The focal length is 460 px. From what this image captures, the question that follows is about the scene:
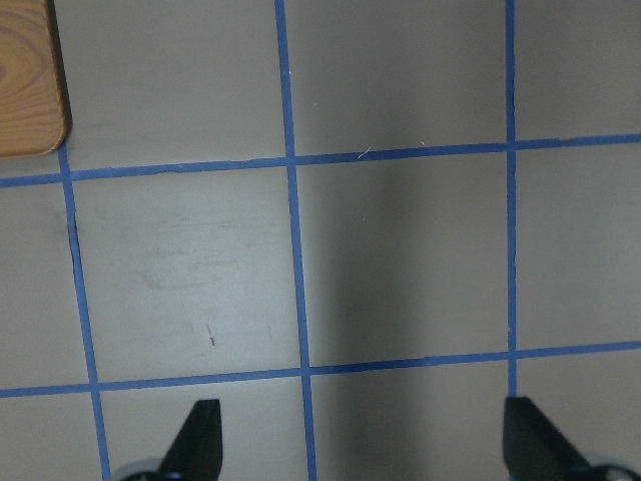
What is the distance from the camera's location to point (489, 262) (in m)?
0.52

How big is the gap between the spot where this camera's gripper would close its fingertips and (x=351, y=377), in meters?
0.39

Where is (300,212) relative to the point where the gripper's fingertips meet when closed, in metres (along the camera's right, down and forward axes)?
(-0.038, -0.088, 0.347)

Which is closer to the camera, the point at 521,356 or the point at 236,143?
the point at 236,143

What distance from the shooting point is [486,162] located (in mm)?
506

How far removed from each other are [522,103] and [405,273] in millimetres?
222

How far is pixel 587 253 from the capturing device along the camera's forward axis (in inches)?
20.61

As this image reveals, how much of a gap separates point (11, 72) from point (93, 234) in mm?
185

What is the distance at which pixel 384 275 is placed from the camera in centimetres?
51.9

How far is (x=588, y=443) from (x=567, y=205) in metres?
0.29

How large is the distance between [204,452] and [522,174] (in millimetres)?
475

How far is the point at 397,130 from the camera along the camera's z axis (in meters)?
0.50

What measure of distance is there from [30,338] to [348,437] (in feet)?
1.24

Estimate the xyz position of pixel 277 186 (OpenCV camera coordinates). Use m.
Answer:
(-0.051, -0.058, 0.503)

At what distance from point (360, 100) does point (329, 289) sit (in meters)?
0.21

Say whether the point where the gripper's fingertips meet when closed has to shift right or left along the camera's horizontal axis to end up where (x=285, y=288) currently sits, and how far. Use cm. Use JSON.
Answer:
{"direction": "left", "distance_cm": 5.5}

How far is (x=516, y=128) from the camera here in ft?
1.65

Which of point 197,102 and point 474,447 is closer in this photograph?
point 197,102

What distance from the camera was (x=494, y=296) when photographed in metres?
0.53

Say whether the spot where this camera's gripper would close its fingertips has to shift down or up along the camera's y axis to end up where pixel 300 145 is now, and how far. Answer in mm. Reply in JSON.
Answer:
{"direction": "up", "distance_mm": 160}

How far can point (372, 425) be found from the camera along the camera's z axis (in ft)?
1.78

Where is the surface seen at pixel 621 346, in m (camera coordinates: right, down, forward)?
(0.347, 0.124, 0.540)

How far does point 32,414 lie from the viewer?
0.53 meters

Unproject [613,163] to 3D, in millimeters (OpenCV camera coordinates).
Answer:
(319, -84, 511)
